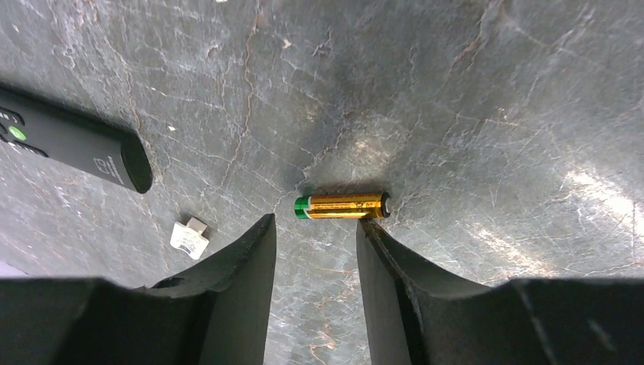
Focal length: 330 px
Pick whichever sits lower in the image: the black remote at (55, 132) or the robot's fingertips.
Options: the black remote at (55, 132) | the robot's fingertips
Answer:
the robot's fingertips
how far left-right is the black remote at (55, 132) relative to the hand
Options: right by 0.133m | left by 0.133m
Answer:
left by 0.133m
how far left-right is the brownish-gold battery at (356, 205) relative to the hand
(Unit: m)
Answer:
right by 0.016m
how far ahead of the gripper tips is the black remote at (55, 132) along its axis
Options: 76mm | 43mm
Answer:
43mm
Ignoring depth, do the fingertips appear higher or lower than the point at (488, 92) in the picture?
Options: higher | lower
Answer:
lower
